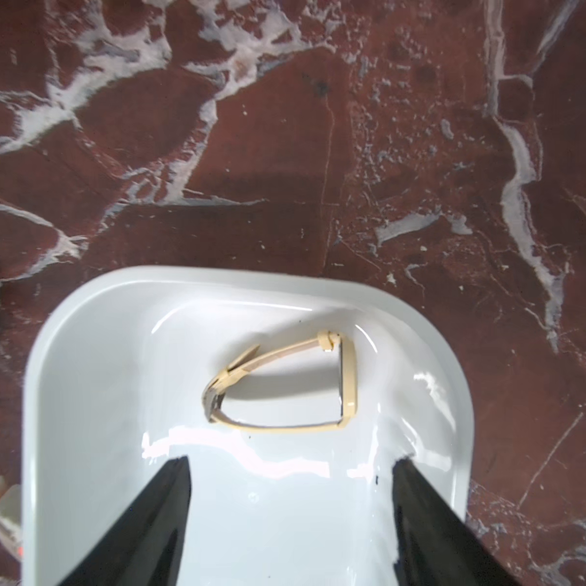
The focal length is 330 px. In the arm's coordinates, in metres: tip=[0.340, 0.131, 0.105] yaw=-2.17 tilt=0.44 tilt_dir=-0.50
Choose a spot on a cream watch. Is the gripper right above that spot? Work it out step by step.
Cream watch: pixel (349, 386)
Going straight down, the gripper lands at: (294, 385)
Gap right in the picture ≈ 0.025 m
Gap up in the picture ≈ 0.009 m
Picture right, in the arm's axes = (cos(yaw), sin(yaw)) = (cos(-2.17), sin(-2.17)) = (-0.564, -0.826)
Picture up, in the arm's axes = (-sin(yaw), cos(yaw)) = (0.826, -0.564)
Move = gap right × picture right + gap up × picture up = 0.025 × (-0.564, -0.826) + 0.009 × (0.826, -0.564) = (-0.007, -0.026) m
Goal = tip + move = (0.340, 0.131) + (-0.007, -0.026) = (0.333, 0.105) m
Length of the move = √((-0.007)² + (-0.026)²) = 0.027 m
Lined up (within 0.02 m)? 0.027 ≥ 0.02, so no
